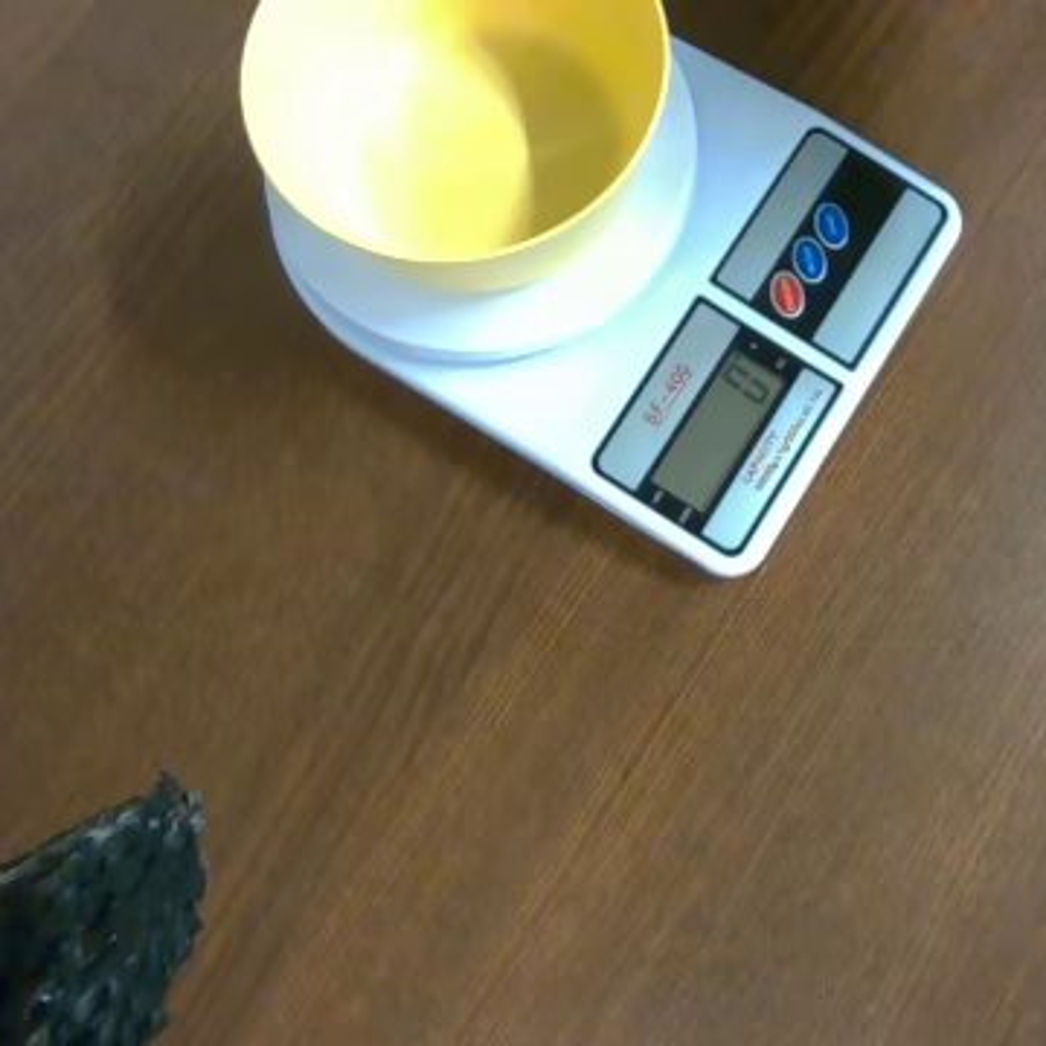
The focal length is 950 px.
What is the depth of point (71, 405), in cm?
33.4
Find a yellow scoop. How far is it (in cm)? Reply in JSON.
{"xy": [448, 114], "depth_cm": 30.2}
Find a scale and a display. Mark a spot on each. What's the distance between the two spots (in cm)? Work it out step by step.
Scale: at (666, 373), depth ≈ 30.3 cm
Display: at (698, 463), depth ≈ 30.0 cm
Difference in the image plane ≈ 3.1 cm
Depth difference = 30.3 − 30.0 = 0.3 cm
Straight-line distance = √(difference in the image plane² + depth difference²) = √(3.1² + 0.3²) = 3.1 cm
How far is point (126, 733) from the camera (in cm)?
30.9
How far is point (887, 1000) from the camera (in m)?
0.282
